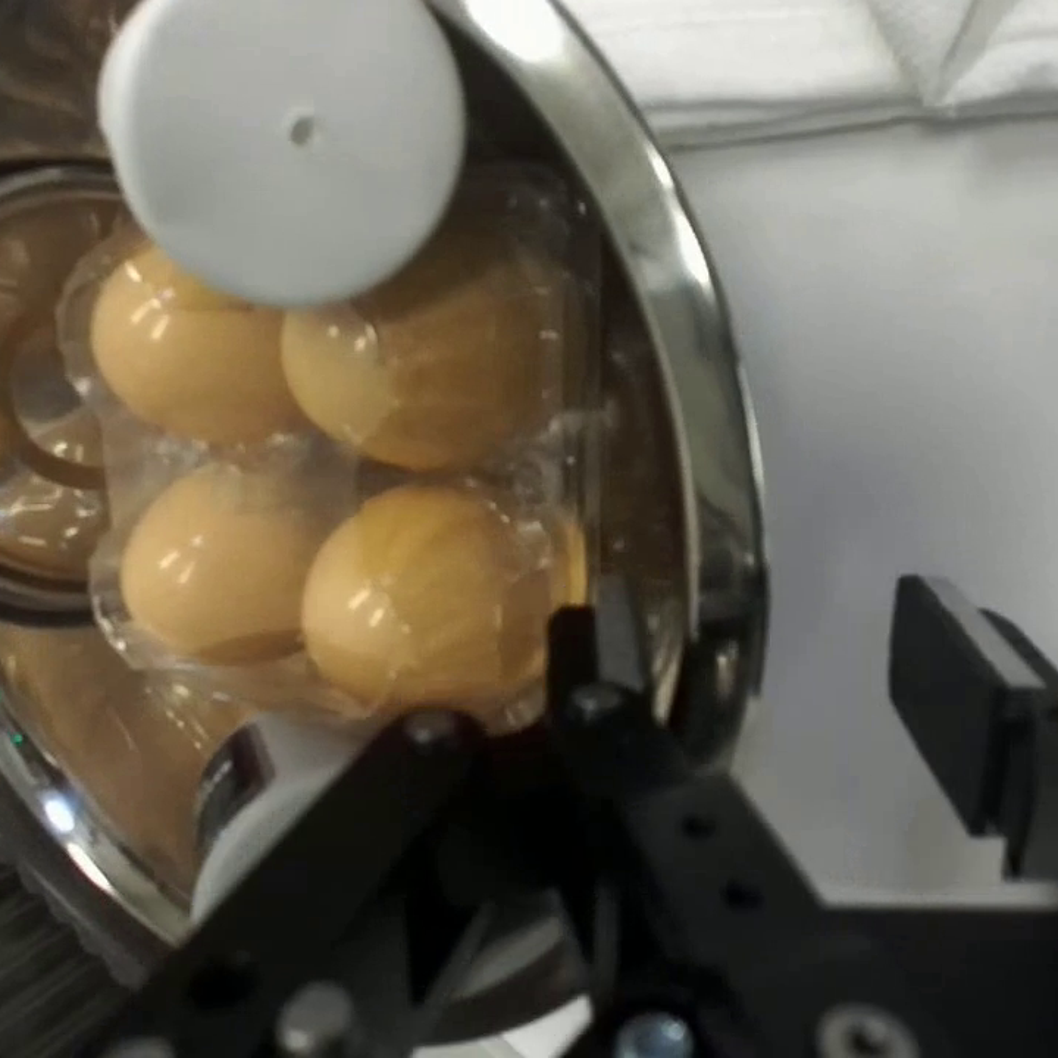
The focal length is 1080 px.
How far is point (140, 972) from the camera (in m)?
0.249
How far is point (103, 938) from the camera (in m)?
0.252
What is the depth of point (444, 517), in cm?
18.6
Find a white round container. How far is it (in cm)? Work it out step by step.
Position in the image: (287, 149)
Opposite edges: (110, 154), (463, 154)
Size in the image = 463 − 110 = 353 px
Real size ≈ 4.5 cm
Distance from the camera = focal length × real size / size in the image = 1080 × 4.5 / 353 = 13.8 cm
